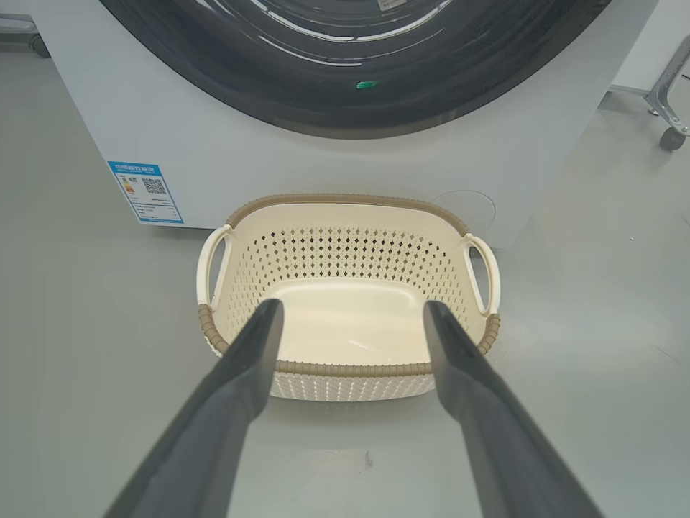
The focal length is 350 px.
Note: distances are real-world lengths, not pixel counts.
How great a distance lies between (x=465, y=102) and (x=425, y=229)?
0.165 metres

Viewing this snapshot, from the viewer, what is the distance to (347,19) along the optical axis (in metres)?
0.336

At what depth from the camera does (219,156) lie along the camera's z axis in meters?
0.449

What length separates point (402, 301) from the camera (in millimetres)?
518

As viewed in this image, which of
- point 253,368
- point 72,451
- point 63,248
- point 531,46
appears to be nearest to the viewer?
point 253,368

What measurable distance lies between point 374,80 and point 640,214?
0.703 metres

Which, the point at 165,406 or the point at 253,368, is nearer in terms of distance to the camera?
the point at 253,368

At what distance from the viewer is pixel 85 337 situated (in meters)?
0.453

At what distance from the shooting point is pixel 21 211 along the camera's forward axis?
0.584 m

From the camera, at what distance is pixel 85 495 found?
1.112ft

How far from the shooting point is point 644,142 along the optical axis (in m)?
0.903

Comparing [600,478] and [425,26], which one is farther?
[600,478]

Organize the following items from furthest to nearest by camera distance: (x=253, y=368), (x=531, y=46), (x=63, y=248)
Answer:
(x=63, y=248), (x=531, y=46), (x=253, y=368)

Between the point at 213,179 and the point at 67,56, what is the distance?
187 millimetres

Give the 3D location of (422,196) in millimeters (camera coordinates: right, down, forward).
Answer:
(106, -85, 484)

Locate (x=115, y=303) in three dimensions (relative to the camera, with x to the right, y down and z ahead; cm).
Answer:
(-31.6, 6.1, 48.8)

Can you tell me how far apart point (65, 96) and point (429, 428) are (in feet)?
3.325

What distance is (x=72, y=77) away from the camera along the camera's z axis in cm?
38.3

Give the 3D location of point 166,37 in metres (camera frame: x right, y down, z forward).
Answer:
(-0.158, -0.196, 0.318)

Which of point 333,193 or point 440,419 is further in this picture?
point 333,193

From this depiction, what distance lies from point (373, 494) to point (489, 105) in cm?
44.0

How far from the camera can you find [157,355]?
0.442 meters
